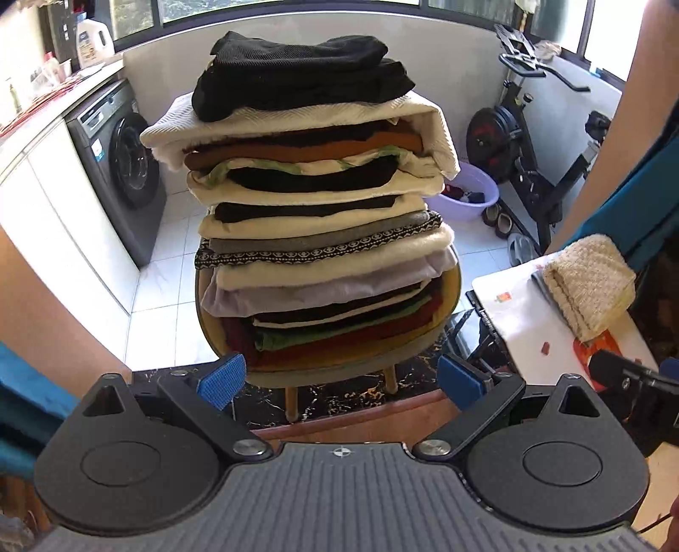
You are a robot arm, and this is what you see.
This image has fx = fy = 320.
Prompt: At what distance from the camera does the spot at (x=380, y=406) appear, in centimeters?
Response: Approximately 97.5 cm.

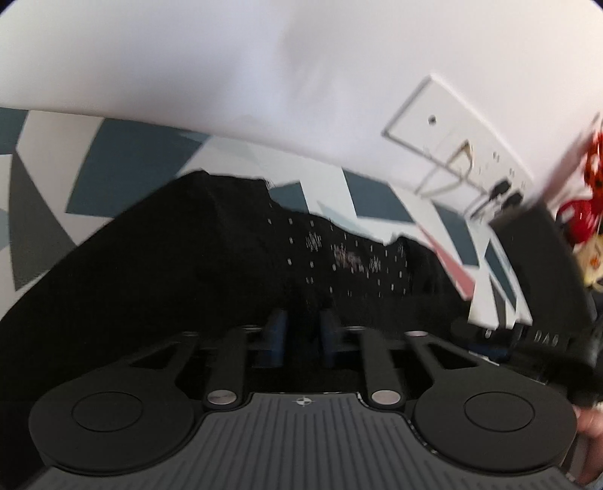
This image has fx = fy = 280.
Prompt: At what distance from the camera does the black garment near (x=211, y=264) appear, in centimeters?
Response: Approximately 16.3 cm.

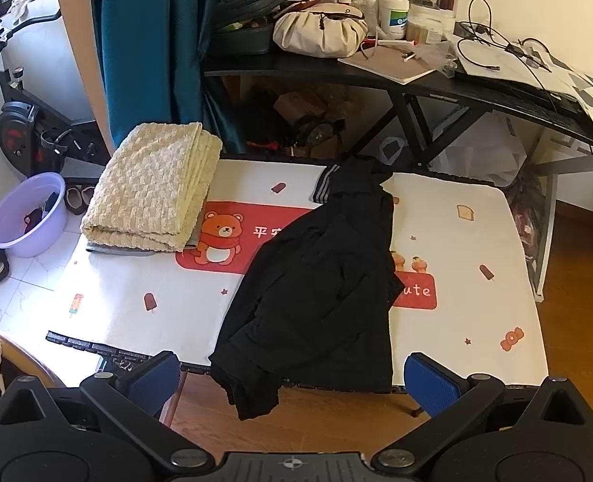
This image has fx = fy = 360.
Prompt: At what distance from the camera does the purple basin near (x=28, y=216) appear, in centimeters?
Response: Approximately 149.2 cm.

